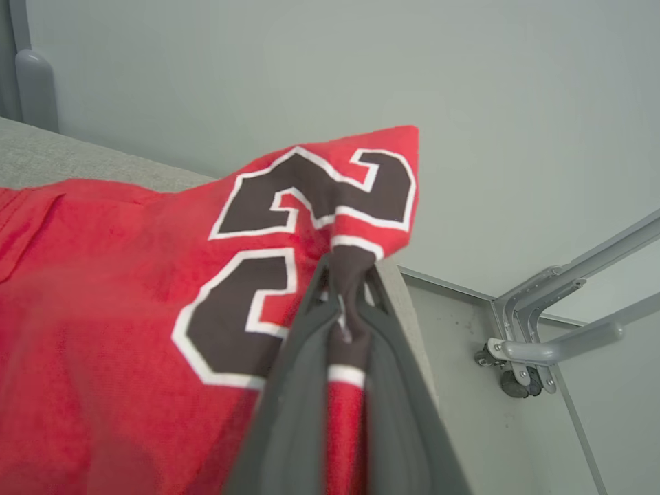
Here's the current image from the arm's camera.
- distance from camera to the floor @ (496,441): 64.2 centimeters
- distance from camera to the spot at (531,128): 46.6 centimeters
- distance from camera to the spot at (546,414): 70.7 centimeters
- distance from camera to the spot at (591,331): 64.1 centimeters
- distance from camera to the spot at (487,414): 66.6 centimeters
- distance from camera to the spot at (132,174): 23.0 centimeters
